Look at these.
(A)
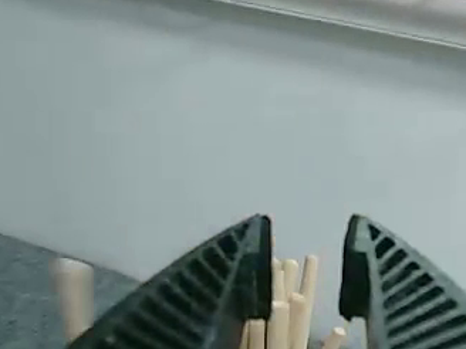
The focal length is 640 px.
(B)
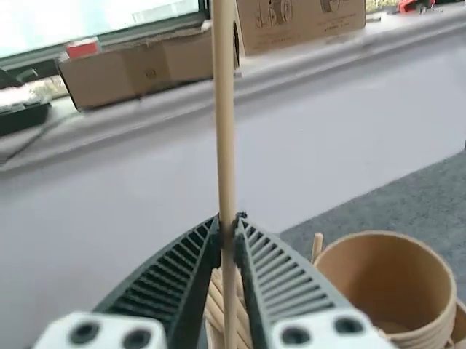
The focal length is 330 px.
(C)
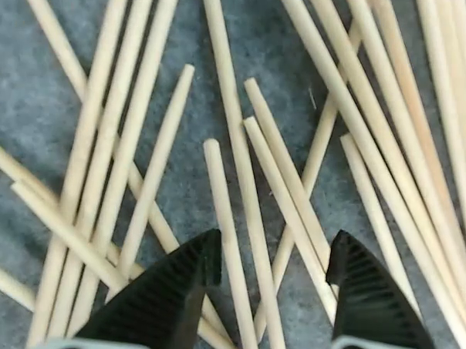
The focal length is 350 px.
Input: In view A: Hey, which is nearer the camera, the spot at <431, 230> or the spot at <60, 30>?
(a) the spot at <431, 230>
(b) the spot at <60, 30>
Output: (a) the spot at <431, 230>
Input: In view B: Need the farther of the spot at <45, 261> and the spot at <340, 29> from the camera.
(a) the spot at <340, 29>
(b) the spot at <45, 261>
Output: (a) the spot at <340, 29>
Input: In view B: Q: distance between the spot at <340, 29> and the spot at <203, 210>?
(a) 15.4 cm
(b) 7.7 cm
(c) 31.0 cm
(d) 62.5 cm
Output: (c) 31.0 cm
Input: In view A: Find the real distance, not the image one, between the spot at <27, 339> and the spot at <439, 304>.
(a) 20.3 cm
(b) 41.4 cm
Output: (b) 41.4 cm
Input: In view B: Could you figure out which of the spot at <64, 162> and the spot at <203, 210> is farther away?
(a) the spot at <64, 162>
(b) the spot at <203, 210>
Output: (b) the spot at <203, 210>
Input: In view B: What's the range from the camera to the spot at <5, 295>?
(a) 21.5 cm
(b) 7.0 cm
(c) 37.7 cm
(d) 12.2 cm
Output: (c) 37.7 cm
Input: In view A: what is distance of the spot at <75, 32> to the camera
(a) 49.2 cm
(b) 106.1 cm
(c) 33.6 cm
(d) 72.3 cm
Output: (a) 49.2 cm
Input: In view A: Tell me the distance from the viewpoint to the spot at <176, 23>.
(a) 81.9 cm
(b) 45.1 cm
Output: (b) 45.1 cm
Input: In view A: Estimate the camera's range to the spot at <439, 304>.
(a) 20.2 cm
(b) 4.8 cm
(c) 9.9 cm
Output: (c) 9.9 cm
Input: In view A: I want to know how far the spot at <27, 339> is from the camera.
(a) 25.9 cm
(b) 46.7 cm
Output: (b) 46.7 cm
